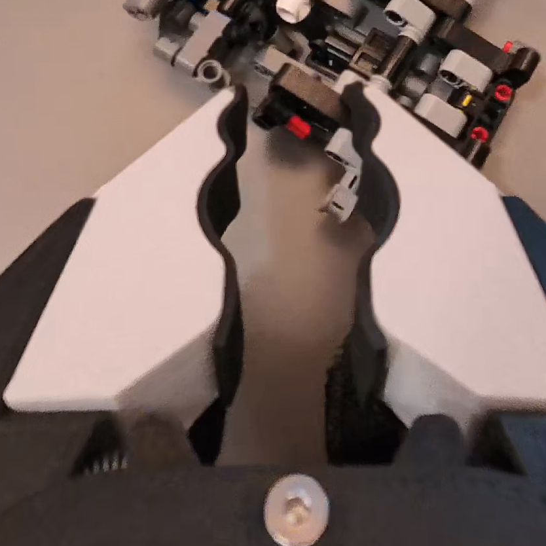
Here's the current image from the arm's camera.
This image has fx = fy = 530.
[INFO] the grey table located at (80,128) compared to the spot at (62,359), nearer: the spot at (62,359)
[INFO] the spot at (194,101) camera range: 16.9 cm
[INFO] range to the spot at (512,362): 7.0 cm
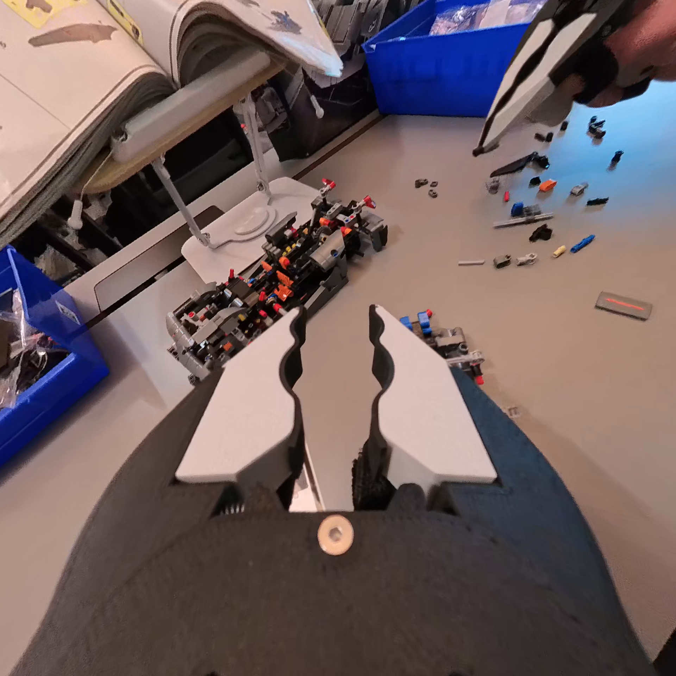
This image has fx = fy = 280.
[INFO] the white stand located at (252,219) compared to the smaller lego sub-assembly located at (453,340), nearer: the smaller lego sub-assembly
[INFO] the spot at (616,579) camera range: 15.2 cm
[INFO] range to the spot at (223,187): 56.9 cm
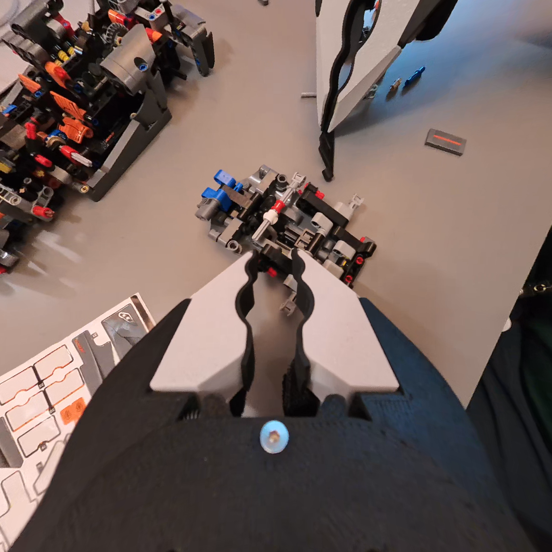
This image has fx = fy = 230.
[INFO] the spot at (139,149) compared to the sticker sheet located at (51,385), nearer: the sticker sheet located at (51,385)
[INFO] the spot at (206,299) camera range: 9.3 cm
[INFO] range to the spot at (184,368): 6.7 cm
